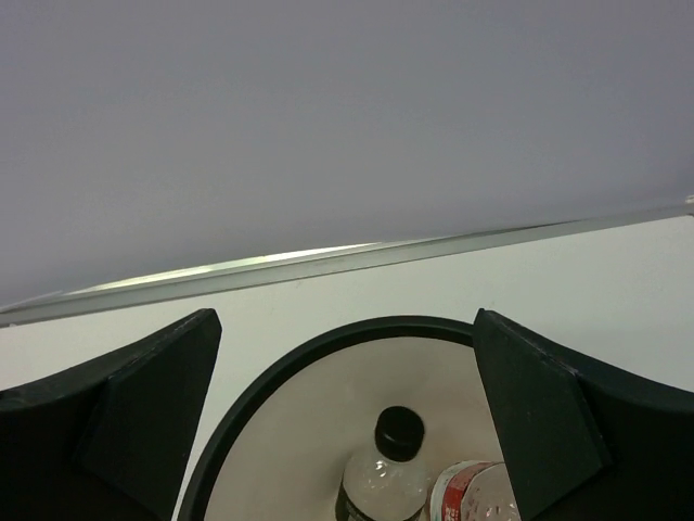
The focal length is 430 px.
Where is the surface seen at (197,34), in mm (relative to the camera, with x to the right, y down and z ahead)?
(-130, -201, 379)

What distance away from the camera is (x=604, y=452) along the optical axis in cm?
7.1

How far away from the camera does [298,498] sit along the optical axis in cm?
24.0

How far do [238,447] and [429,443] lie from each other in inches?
5.19

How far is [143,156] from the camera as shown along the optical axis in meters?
0.479

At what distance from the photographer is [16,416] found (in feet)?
0.202

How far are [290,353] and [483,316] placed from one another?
4.83 inches

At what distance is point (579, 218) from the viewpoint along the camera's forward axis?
1.839 feet

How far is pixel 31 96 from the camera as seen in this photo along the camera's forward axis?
0.419 m

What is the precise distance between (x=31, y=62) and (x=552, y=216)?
23.74 inches

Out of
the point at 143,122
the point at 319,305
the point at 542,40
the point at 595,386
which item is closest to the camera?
the point at 595,386

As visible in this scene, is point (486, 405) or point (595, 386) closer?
point (595, 386)

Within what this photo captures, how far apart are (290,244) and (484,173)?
271 millimetres

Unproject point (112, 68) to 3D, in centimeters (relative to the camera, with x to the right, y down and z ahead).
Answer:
(-21.9, -18.0, 40.0)

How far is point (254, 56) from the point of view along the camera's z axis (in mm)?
395

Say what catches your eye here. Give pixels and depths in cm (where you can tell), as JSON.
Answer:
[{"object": "bin", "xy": [279, 370], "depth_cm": 22.5}, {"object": "metal strip", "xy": [326, 262], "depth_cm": 59.7}, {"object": "black cap", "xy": [400, 433]}, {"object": "red-labelled bottle", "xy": [472, 494], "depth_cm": 23.5}]

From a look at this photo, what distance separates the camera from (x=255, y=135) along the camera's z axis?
1.511ft

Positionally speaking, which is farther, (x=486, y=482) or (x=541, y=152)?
(x=541, y=152)
